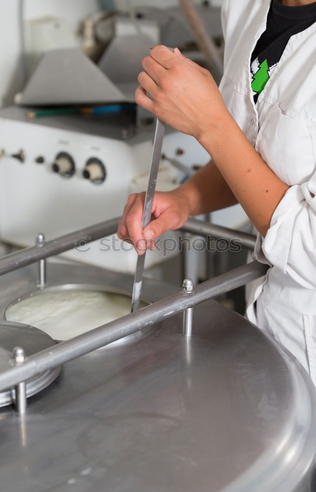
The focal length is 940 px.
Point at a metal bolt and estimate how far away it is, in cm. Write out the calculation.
Pixel: (21, 385)
Opposite edges: (18, 347), (21, 414)
Apparent size = √((21 - 18)² + (414 - 347)²) = 67 px
Real size ≈ 9.0 cm
Depth = focal length × real size / apparent size = 940 × 9.0 / 67 = 126.3 cm
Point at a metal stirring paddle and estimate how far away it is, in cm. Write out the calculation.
Pixel: (147, 209)
Opposite edges: (132, 311), (160, 121)
Apparent size = √((160 - 132)² + (311 - 121)²) = 192 px
Real size ≈ 30.4 cm
Depth = focal length × real size / apparent size = 940 × 30.4 / 192 = 148.8 cm
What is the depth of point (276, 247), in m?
1.406
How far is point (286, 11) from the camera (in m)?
1.507
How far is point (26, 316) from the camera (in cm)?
155.5
